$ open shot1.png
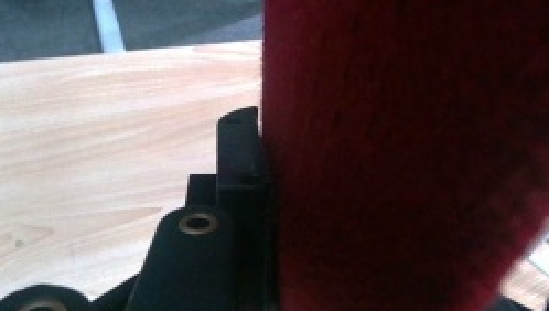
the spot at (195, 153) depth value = 0.37m
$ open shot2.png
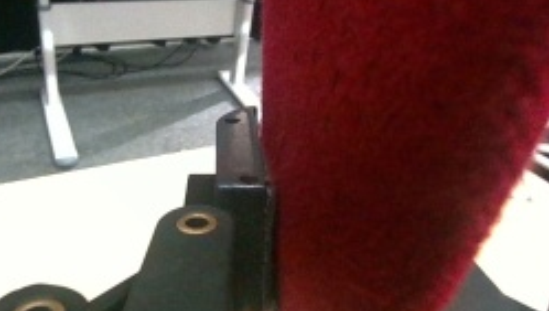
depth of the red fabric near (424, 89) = 0.05m
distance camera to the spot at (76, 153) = 1.40m
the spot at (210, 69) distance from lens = 2.12m
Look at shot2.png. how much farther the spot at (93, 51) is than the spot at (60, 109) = 0.50m
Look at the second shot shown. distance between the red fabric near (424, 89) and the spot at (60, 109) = 1.72m
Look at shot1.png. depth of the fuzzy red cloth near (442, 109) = 0.05m
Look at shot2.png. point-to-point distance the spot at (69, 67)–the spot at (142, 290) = 2.09m
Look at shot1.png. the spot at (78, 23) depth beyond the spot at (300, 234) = 1.41m
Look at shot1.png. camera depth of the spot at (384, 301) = 0.06m
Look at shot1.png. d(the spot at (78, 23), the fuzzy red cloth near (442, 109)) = 1.64m
